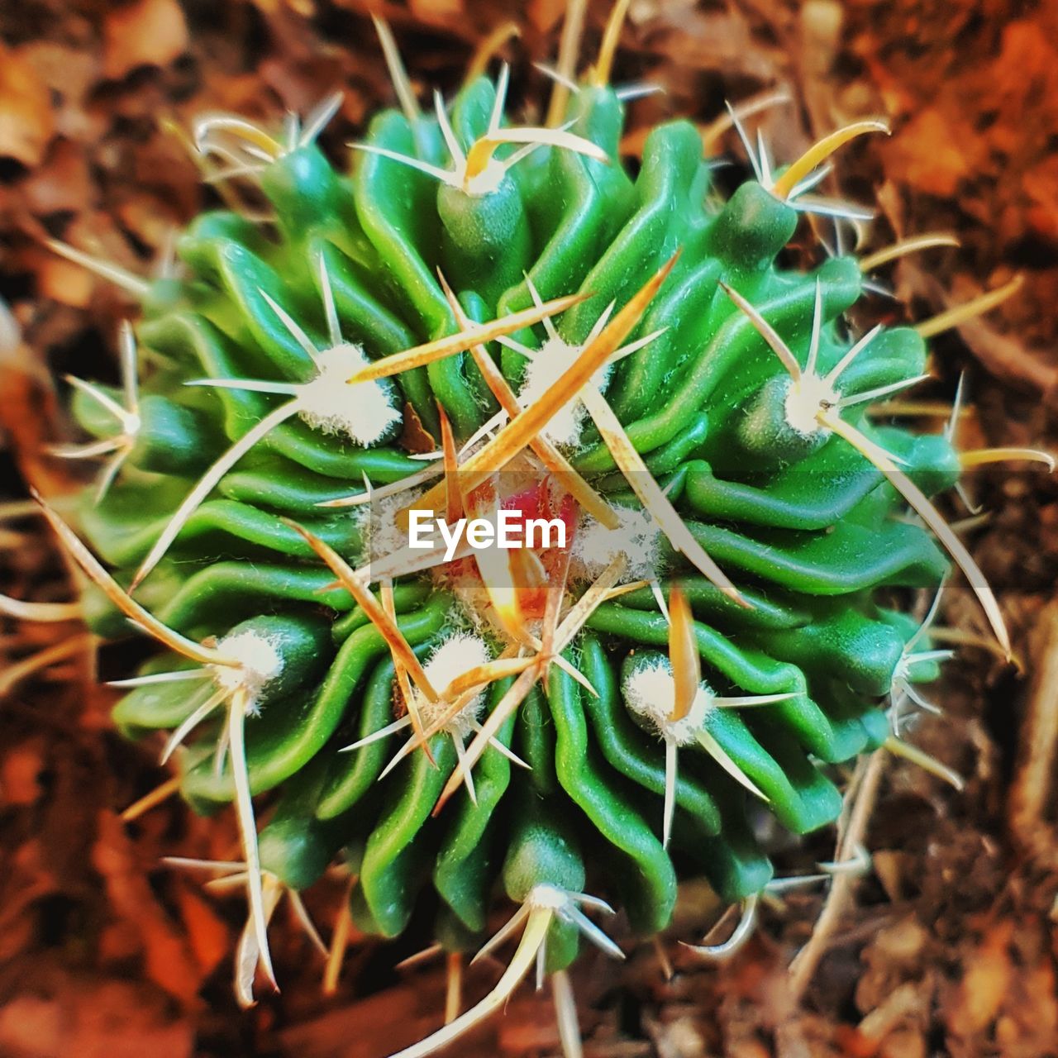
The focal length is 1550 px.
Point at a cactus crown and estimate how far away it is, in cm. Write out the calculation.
Pixel: (517, 412)
Edges: (214, 116), (769, 871)
Size in pixels = √((769 − 214)² + (871 − 116)²) = 937 px
Physical size ≈ 6.3 cm
Distance from the camera = focal length × physical size / size in pixels = 1550 × 6.3 / 937 = 10.4 cm
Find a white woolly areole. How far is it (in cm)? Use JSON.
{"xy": [450, 671], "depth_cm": 10.0}
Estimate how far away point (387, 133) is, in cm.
11.3
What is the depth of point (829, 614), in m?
0.107
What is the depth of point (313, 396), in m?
0.101
